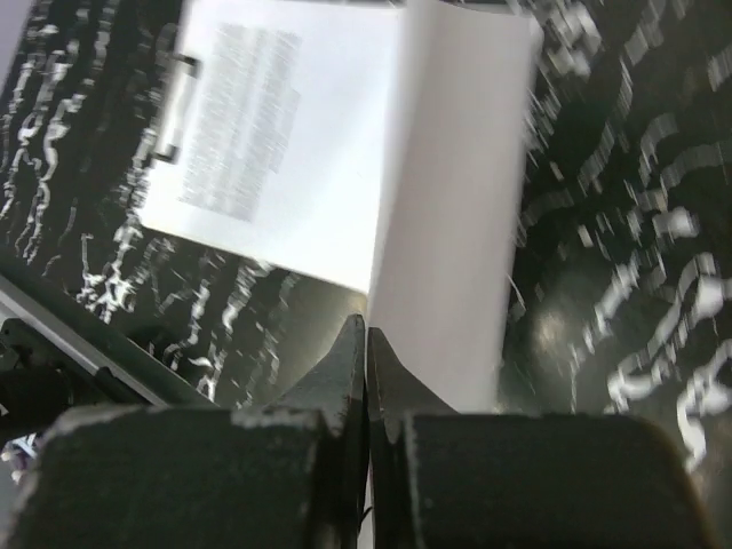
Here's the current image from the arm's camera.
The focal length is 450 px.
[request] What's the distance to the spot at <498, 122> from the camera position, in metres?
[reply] The range from the camera to the spot at <498, 122> is 0.322 m.
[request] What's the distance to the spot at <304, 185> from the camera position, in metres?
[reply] The range from the camera to the spot at <304, 185> is 0.368 m.
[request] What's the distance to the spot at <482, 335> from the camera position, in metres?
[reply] The range from the camera to the spot at <482, 335> is 0.321 m.
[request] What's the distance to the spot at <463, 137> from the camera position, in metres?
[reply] The range from the camera to the spot at <463, 137> is 0.328 m.
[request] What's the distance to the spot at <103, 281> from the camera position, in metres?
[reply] The range from the camera to the spot at <103, 281> is 0.438 m.
